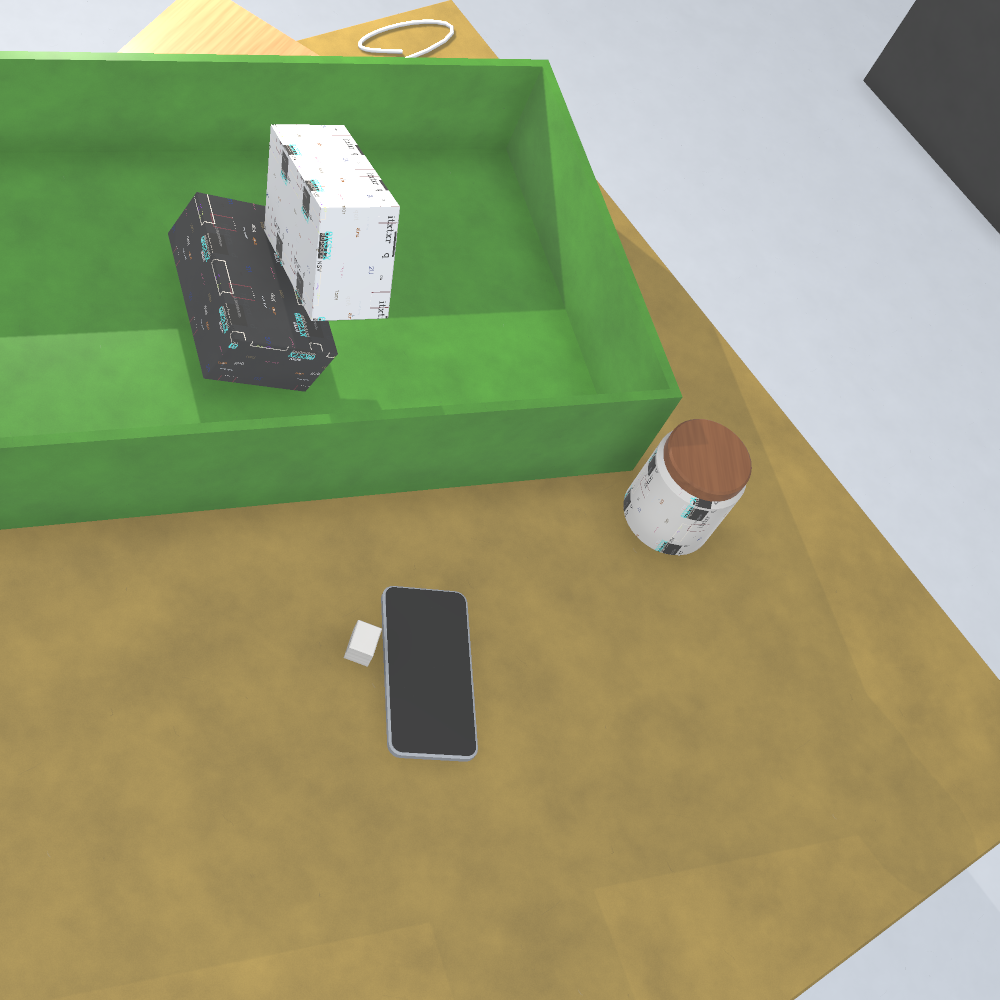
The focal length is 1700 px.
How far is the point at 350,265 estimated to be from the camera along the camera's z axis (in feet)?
4.427

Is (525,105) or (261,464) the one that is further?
(525,105)

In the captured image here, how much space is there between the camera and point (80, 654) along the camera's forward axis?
1314 mm

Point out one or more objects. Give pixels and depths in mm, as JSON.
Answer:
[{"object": "box", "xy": [244, 299], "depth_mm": 1438}, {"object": "phone", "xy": [428, 674], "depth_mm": 1388}]

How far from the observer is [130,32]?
9.036 ft

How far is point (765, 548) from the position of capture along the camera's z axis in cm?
157.6

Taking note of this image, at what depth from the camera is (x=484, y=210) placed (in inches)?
66.53

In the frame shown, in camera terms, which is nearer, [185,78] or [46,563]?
[46,563]

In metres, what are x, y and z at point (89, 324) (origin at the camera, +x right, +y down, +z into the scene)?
(-0.356, -0.152, 1.474)

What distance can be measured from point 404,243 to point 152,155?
24.9cm

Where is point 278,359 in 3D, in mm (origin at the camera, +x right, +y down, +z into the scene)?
(-189, -120, 1449)

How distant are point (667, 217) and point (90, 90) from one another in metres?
1.548

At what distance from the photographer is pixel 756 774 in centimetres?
144.3

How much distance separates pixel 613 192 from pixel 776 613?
59.01 inches

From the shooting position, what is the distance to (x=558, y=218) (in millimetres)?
1649

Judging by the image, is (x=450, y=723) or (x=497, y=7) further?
(x=497, y=7)

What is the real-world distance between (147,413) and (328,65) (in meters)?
0.376

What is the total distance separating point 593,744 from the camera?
1410mm
